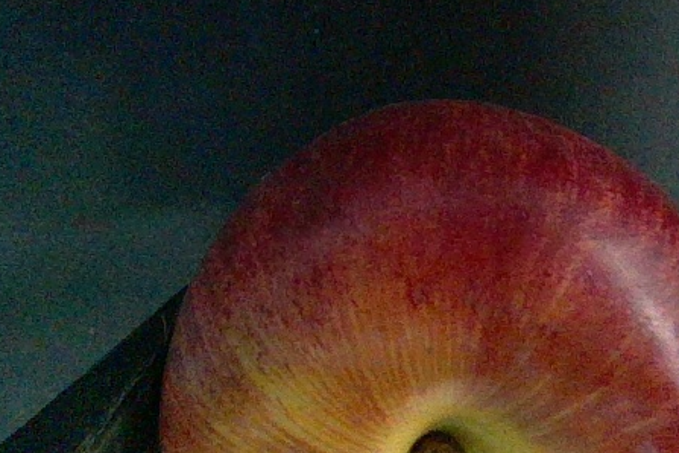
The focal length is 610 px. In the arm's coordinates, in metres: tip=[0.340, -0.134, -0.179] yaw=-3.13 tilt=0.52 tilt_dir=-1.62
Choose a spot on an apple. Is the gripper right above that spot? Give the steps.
Apple: pixel (461, 318)
Spot straight below the gripper: (433, 310)
Error right in the picture ≈ -0.002 m
Error up in the picture ≈ 0.008 m
Picture right, in the arm's axes = (cos(yaw), sin(yaw)) = (cos(-3.13), sin(-3.13)) = (-1.000, -0.012)
Picture up, in the arm's axes = (-sin(yaw), cos(yaw)) = (0.012, -1.000)
Move = error right · picture right + error up · picture up = -0.002 · (-1.000, -0.012) + 0.008 · (0.012, -1.000) = (0.002, -0.008) m
Target = tip + move = (0.340, -0.134) + (0.002, -0.008) = (0.342, -0.142) m
Length of the move = √(0.002² + (-0.008)²) = 0.008 m
Lined up (within 0.02 m)? 0.008 < 0.02, so yes
